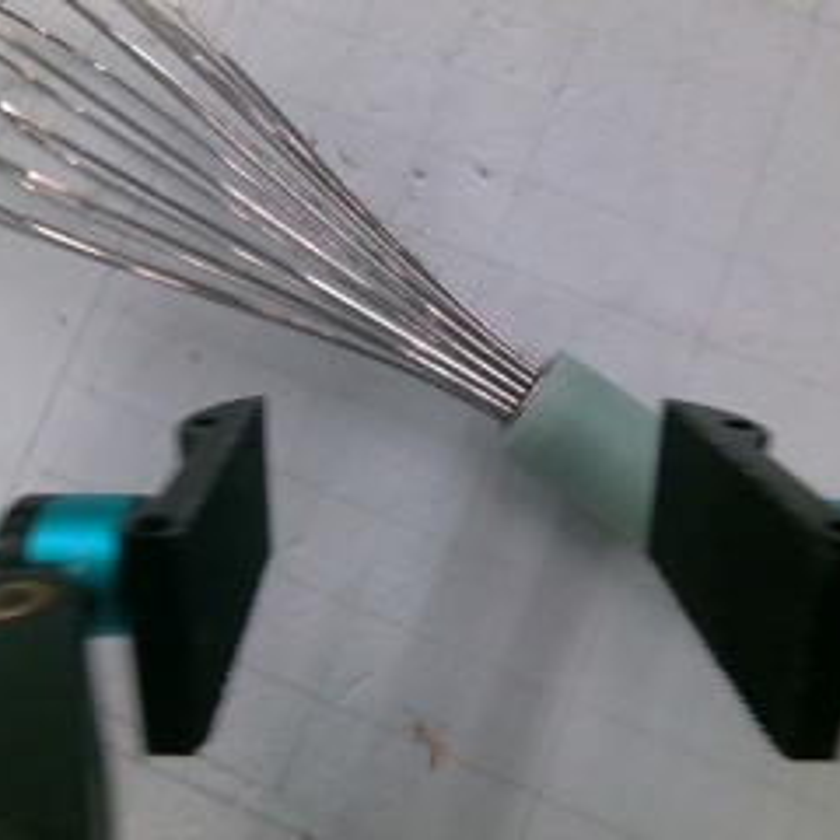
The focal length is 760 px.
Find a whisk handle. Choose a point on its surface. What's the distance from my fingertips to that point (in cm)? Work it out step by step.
Where the fingertips would meet: at (453, 470), depth ~ 11.4 cm
Whisk handle: at (582, 435), depth ~ 14.3 cm
Ahead = object depth - fingertip depth = 14.3 - 11.4 = 2.9 cm
Right of the fingertips ~ 2.7 cm
Down from the fingertips ~ -0.5 cm
Total distance = sqrt(ahead**2 + right**2 + down**2) = sqrt(2.9**2 + 2.7**2 + (-0.5)**2) = 4.0 cm
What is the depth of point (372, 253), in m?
0.17
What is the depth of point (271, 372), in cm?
16.4
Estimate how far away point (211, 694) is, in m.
0.08
